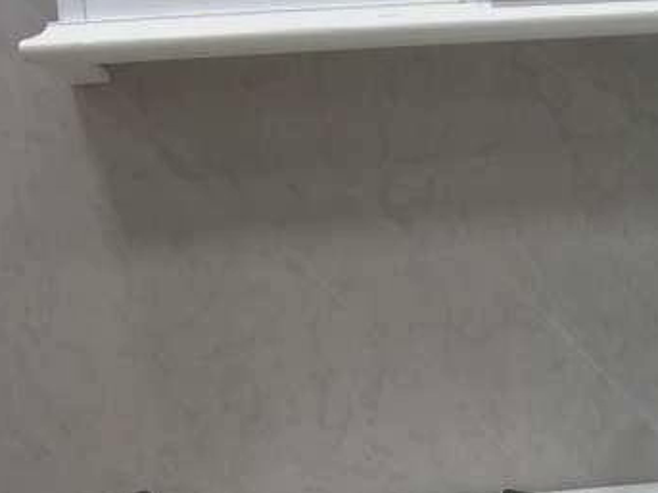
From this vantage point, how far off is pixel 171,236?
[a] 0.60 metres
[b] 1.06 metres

[a]

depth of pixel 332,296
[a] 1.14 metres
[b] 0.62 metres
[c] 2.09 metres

[b]

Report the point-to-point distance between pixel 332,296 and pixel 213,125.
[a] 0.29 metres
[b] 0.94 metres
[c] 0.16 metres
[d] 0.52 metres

[c]

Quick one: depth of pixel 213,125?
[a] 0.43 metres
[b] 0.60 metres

[b]

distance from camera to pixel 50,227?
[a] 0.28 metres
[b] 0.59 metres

[b]

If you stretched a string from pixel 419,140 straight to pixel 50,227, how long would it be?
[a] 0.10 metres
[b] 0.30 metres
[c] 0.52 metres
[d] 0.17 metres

[b]

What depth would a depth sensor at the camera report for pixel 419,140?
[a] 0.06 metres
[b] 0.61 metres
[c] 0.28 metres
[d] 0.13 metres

[b]

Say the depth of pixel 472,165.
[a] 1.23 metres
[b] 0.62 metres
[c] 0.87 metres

[b]

